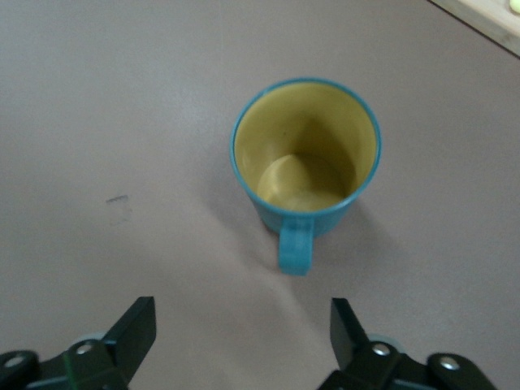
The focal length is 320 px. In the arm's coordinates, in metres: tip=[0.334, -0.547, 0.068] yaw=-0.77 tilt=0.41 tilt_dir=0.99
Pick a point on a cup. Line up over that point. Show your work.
Cup: pixel (305, 142)
Spot straight below the gripper: (258, 312)
Error right in the picture ≈ 0.042 m
Error up in the picture ≈ 0.128 m
Picture right, in the arm's axes = (cos(yaw), sin(yaw)) = (cos(-0.77), sin(-0.77)) = (0.718, -0.696)
Picture up, in the arm's axes = (-sin(yaw), cos(yaw)) = (0.696, 0.718)
Move = error right × picture right + error up × picture up = 0.042 × (0.718, -0.696) + 0.128 × (0.696, 0.718) = (0.119, 0.063) m
Goal = tip + move = (0.334, -0.547) + (0.119, 0.063) = (0.453, -0.484) m
Distance to move = √(0.119² + 0.063²) = 0.135 m
Lined up before the move (within 0.02 m)? 0.135 ≥ 0.02, so no
